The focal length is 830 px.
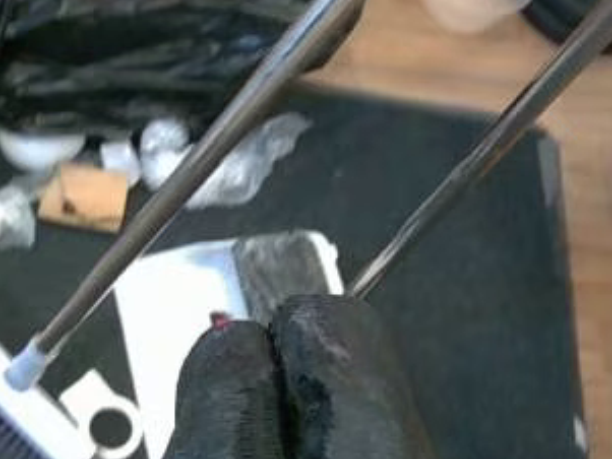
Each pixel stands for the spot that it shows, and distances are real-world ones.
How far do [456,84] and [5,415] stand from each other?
0.73 meters

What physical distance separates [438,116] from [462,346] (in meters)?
0.31

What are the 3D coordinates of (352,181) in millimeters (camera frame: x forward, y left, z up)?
(1015, -56, 59)

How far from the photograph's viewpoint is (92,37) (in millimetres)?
850

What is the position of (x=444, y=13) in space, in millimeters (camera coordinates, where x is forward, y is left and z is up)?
(1177, -193, 306)

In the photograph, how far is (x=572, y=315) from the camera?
1.01 metres

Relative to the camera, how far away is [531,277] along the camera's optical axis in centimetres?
101.9

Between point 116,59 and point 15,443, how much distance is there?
0.41m

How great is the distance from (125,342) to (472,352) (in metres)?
0.39

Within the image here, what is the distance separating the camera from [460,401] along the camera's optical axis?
931 mm

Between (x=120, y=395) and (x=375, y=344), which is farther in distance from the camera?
(x=120, y=395)

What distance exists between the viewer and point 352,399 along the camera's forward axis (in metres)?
0.07

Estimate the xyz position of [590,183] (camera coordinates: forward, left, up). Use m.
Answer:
(1.108, -0.368, 0.060)

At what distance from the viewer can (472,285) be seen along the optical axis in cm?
99.4

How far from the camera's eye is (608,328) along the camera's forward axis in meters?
1.02

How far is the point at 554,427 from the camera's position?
94.7cm

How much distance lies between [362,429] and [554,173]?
1074mm

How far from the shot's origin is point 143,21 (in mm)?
851

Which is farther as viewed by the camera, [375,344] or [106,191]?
[106,191]

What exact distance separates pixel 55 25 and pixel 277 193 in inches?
12.59
